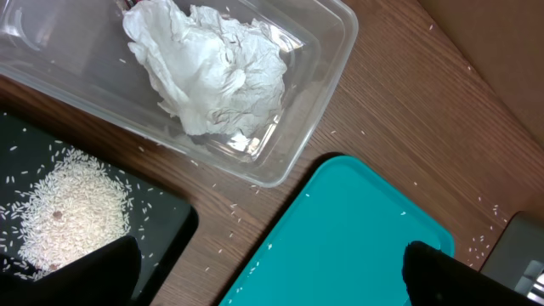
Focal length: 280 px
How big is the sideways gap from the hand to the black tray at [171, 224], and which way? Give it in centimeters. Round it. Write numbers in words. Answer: left thirteen centimetres
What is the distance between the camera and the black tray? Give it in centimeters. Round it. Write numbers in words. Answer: thirty-four centimetres
